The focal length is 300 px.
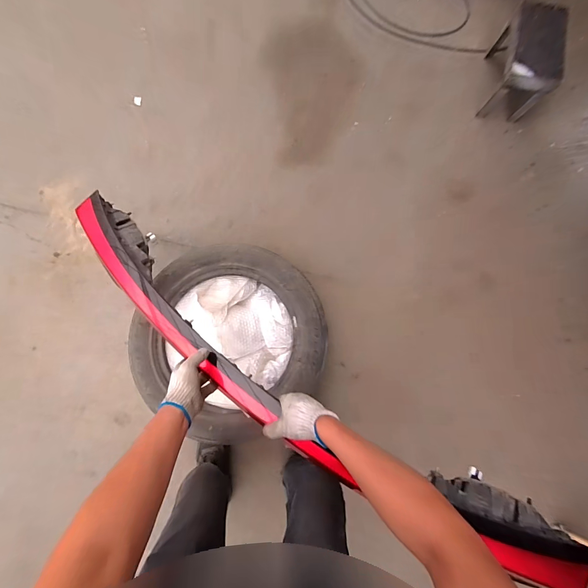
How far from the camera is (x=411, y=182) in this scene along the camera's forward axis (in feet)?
4.378

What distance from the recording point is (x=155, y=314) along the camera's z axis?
659mm

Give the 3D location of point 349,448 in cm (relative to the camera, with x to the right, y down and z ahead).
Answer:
(8.5, 23.9, 47.7)

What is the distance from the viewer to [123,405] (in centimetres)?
108.2

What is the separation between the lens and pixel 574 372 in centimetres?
120.1

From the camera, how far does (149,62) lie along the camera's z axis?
4.141 feet

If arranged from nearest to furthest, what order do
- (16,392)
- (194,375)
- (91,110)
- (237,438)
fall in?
(194,375) < (237,438) < (16,392) < (91,110)

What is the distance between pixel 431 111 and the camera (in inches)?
50.41

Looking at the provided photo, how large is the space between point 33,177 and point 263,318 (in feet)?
3.955

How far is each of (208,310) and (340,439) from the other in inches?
21.41

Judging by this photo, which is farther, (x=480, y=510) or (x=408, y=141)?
(x=408, y=141)

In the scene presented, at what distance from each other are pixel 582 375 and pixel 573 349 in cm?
12.0

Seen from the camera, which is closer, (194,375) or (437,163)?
(194,375)

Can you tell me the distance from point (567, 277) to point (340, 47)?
134.2 centimetres

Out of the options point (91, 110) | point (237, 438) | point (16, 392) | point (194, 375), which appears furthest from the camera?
point (91, 110)

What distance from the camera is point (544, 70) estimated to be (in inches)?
42.90

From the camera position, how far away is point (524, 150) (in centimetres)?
129.0

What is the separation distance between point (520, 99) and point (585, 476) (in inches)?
60.39

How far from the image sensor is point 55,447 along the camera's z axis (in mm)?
1032

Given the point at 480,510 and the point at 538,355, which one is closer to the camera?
the point at 480,510

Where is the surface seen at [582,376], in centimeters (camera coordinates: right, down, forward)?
(111.8, 31.8, 120.8)

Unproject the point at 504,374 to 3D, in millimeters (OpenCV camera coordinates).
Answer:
(927, 354, 1363)

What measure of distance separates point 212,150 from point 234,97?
11.40 inches
